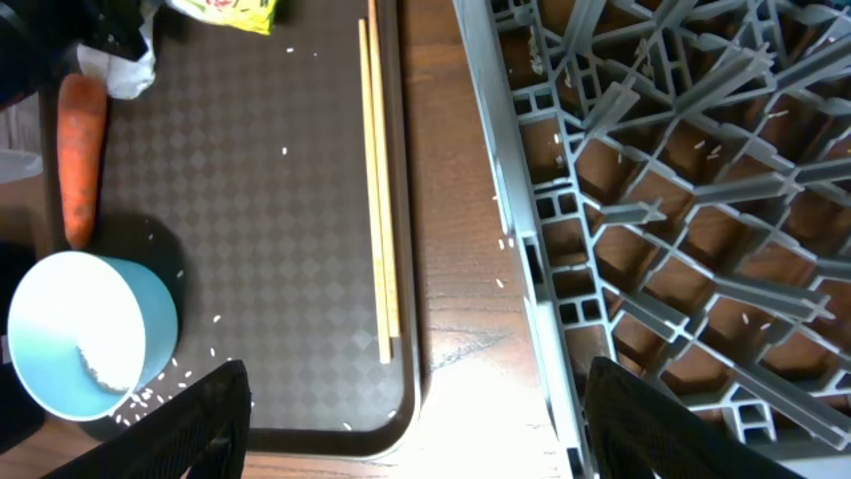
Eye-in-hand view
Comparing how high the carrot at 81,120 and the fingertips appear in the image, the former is higher.
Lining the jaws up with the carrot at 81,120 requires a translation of 0.261 meters to the left and 0.017 meters up.
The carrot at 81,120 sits 0.326 meters from the camera.
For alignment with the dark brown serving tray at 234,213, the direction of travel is left.
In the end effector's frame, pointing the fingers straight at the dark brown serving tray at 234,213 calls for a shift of 0.143 meters to the left and 0.048 meters down.
